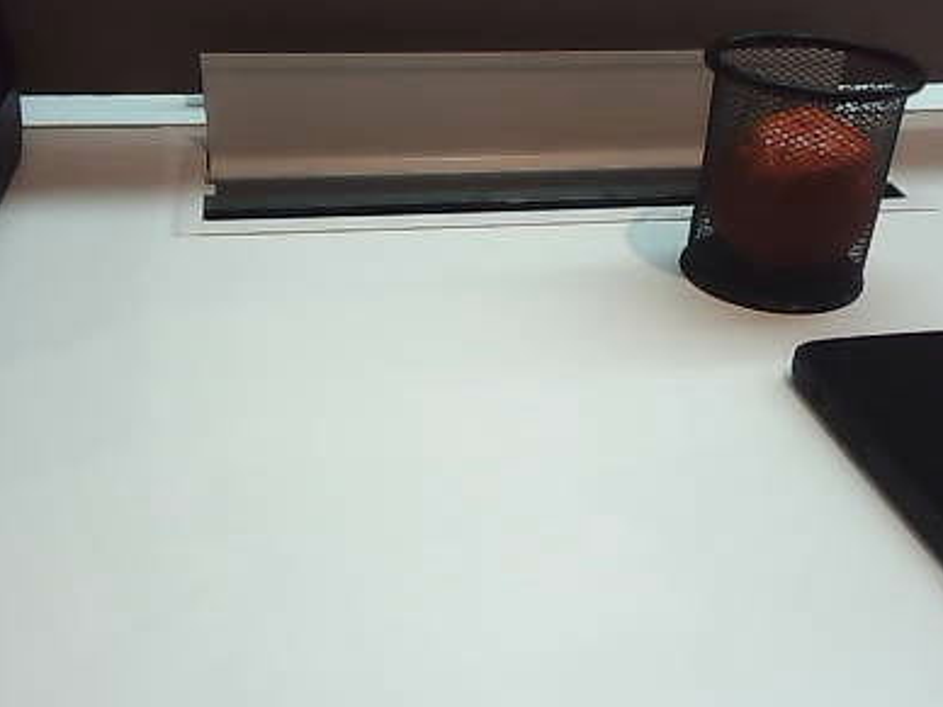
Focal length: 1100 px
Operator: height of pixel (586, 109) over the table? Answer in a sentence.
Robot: Relative to the table, the height of pixel (586, 109) is 2.0 centimeters.
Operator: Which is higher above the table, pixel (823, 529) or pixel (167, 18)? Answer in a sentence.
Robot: The one that's higher is pixel (167, 18).
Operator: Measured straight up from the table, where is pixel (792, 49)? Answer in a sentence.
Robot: Measured up from the table, pixel (792, 49) is at 8.7 centimeters.
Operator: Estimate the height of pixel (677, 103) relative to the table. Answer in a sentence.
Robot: Measured up from the table, pixel (677, 103) is at 2.1 centimeters.
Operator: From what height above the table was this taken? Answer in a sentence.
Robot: The camera is 21.6 centimeters above the table.
